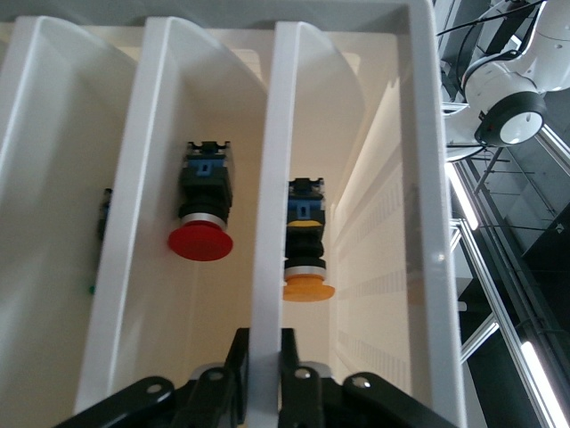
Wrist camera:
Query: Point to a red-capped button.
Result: (x=202, y=223)
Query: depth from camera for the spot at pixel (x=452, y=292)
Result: ~13.2 centimetres.
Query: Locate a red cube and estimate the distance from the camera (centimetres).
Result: I can't answer that: there isn't a red cube in the photo.
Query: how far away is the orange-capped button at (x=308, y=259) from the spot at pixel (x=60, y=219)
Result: ~14.9 centimetres.
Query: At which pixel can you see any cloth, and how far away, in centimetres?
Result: I can't tell, because I don't see any cloth.
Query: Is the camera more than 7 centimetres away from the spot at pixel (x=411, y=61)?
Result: Yes.
